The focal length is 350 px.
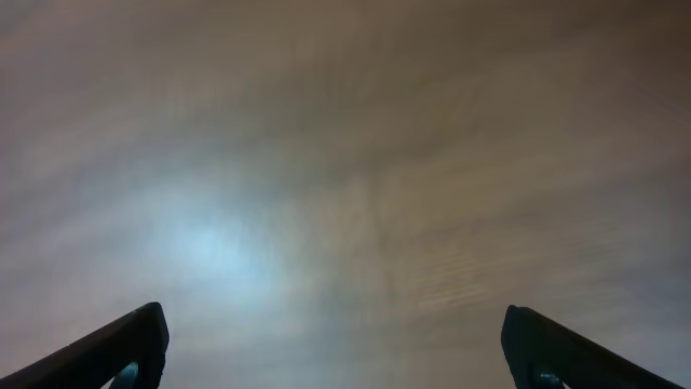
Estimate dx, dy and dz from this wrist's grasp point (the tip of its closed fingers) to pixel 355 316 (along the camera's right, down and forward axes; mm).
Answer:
(10, 52, 153)

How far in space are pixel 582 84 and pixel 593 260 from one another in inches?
4.22

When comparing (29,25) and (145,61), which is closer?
(145,61)

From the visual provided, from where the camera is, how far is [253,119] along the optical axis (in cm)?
28.4

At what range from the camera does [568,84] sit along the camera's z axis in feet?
0.707

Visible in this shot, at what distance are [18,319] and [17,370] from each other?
0.162ft

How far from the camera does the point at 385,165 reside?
0.814 feet

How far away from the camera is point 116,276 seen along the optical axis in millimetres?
318

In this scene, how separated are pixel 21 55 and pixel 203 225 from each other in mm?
306

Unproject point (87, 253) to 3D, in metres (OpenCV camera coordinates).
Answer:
(-0.242, 0.057, 0.331)

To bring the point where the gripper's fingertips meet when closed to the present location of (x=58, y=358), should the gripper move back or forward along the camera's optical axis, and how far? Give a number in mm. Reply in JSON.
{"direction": "back", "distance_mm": 32}

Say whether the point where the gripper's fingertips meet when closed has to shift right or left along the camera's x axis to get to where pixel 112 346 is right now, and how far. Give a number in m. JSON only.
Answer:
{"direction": "left", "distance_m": 0.047}

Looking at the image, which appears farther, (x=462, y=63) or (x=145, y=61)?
(x=145, y=61)

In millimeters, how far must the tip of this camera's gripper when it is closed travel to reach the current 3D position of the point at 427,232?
153

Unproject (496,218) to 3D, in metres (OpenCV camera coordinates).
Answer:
(0.098, 0.016, 0.224)

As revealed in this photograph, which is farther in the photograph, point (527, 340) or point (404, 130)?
point (404, 130)

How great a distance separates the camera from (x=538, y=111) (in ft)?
0.722

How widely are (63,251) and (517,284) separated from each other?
0.404 meters

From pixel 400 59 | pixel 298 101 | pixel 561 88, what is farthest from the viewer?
pixel 298 101

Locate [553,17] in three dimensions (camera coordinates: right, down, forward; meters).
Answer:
(0.134, -0.112, 0.221)

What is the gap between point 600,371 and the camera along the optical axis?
62 millimetres

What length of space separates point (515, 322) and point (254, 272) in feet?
0.719

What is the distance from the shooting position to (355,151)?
256 millimetres

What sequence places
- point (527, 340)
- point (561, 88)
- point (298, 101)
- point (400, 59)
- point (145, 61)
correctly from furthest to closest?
point (145, 61) → point (298, 101) → point (400, 59) → point (561, 88) → point (527, 340)

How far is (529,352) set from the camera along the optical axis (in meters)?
0.083

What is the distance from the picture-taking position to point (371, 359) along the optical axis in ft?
0.795

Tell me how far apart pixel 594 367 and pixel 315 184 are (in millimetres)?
214
